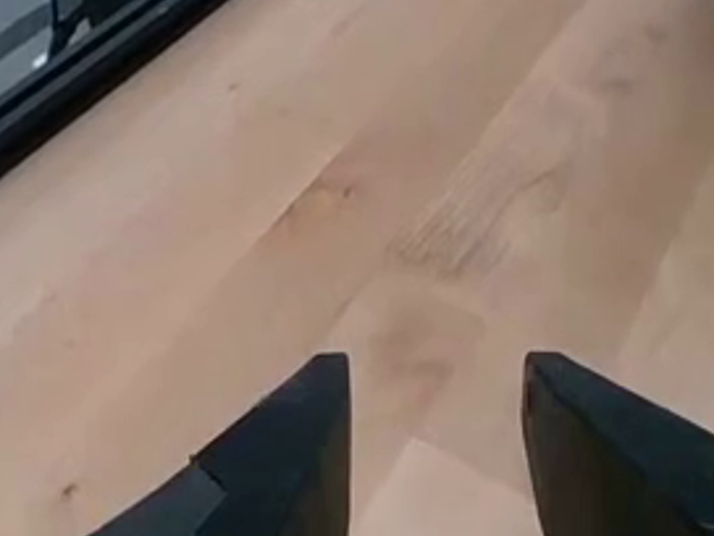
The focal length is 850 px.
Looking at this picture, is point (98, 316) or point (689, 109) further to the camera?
point (689, 109)

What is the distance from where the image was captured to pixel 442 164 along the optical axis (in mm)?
371

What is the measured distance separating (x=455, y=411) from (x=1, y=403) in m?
0.156

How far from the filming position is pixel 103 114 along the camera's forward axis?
390mm

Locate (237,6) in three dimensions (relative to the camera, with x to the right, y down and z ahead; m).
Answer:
(-0.063, -0.137, 0.446)

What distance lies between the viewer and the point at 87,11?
102.2cm

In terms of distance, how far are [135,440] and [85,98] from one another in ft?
0.585

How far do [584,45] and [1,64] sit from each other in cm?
173.7

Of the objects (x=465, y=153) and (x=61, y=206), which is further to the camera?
(x=465, y=153)

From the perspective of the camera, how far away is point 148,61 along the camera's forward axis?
0.414 m

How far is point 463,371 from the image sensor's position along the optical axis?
0.994 feet

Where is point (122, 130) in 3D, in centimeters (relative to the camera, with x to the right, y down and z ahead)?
(-10.6, -6.2, 38.2)

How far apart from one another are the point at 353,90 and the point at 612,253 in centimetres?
14.5

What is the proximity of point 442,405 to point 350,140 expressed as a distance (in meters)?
0.139

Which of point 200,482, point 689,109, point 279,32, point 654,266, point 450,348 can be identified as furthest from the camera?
point 279,32

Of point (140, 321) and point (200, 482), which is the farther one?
point (140, 321)

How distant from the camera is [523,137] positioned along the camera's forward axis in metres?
0.384

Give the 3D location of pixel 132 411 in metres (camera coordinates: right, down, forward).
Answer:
(-0.077, 0.049, 0.291)

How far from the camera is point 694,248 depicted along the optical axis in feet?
1.124

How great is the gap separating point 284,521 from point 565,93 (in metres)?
0.371

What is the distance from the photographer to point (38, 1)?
203.8 centimetres

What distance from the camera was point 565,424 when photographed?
0.092 meters

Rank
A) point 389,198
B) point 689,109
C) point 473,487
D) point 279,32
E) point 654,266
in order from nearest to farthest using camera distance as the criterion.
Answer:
point 473,487 < point 654,266 < point 389,198 < point 689,109 < point 279,32
